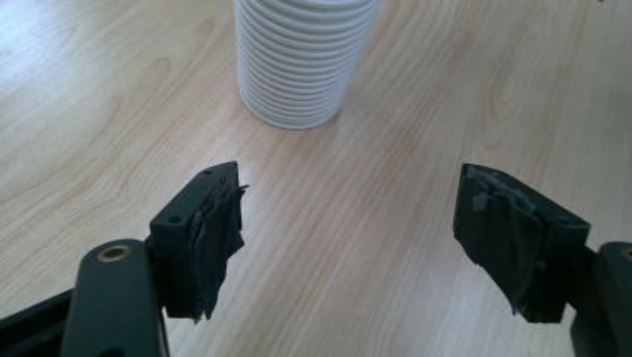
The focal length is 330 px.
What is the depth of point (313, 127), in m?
0.22
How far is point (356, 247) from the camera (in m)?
0.19
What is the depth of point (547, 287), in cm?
6.2
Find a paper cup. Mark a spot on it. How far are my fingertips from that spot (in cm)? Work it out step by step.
Where the fingertips would meet: at (343, 200), depth ≈ 11.4 cm
Paper cup: at (301, 37), depth ≈ 14.6 cm
Forward = object depth - fingertip depth = 14.6 - 11.4 = 3.2 cm
Right of the fingertips ≈ -1.6 cm
Down from the fingertips ≈ -7.1 cm
Total distance = sqrt(forward^2 + right^2 + down^2) = sqrt(3.2^2 + (-1.6)^2 + (-7.1)^2) = 8.0 cm
